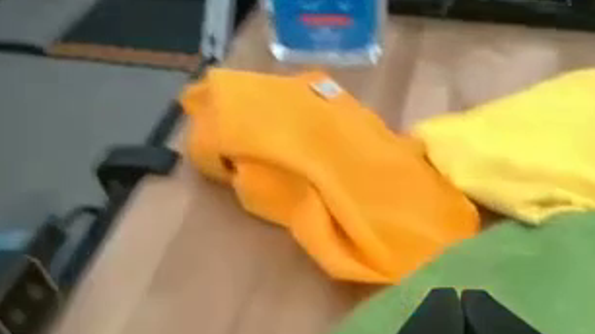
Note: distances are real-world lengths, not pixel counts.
(1) Pixel column 2, row 220 from pixel column 218, row 16, distance?
Solution: 124.4 cm
(2) For this image, determine the depth of pixel column 327, row 233.
Solution: 40.5 cm
(3) Let me check the distance from pixel column 568, row 66 to pixel column 135, row 298.
Solution: 42.1 cm
(4) What depth would a depth sensor at the camera report for pixel column 2, row 220?
Solution: 166.4 cm
(5) How far off is pixel column 218, row 16 from whoever took this picture?
Solution: 62.9 cm
(6) How far apart, point to point, are pixel column 302, row 268 and pixel column 393, row 274?
Solution: 6.3 cm
(7) Does pixel column 302, row 268 lie farther from the camera than pixel column 568, row 66? Yes or no?
Solution: no
(8) How far from the camera would you say pixel column 135, row 298 is?
Solution: 41.6 cm
